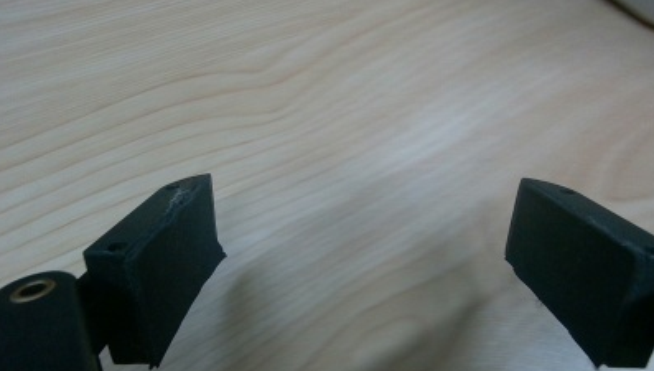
Depth estimate for pixel (518, 61), please. In cm, please.
~16 cm.
Guess how far pixel (615, 32) is from the lens. In cm, please.
~17 cm.
depth of pixel (150, 126)
In cm, please.
~14 cm.
How far into the scene is pixel (544, 355), counting from the camera? In cm, please.
~10 cm.
Does the camera see pixel (102, 322) from a shorter distance than pixel (425, 231)? Answer yes or no.
Yes.
Please report the distance between the lens and pixel (121, 208). In cm, please.
~12 cm.
How far is it from pixel (544, 355) over to pixel (150, 126)? In cm, please.
~15 cm.
How far from pixel (102, 322) is pixel (518, 61)? In cm, please.
~18 cm.
